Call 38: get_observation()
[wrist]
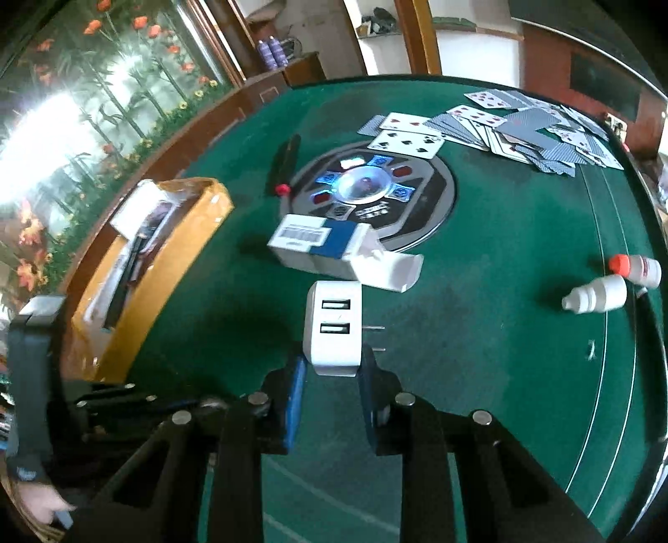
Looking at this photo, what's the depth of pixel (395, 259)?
~19.9cm

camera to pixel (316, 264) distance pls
~19.3cm

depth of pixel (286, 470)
~14.0cm

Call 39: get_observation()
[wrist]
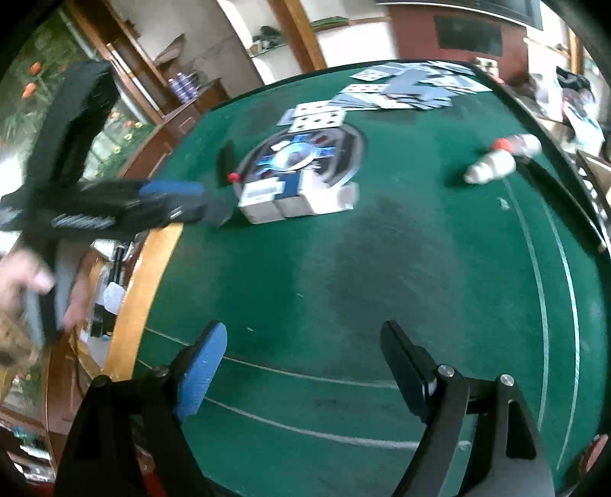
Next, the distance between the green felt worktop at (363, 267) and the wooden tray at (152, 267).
~25.7cm

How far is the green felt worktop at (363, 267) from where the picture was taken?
~19.0cm

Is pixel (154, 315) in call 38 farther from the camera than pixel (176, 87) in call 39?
nope

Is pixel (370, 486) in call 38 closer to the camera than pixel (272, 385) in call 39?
yep

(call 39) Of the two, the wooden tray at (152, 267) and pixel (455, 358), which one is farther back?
the wooden tray at (152, 267)

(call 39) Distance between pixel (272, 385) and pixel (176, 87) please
~168.2cm

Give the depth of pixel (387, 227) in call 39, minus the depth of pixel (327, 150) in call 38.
-11.5cm

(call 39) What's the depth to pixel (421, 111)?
~27.1cm

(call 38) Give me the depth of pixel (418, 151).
~26.1cm

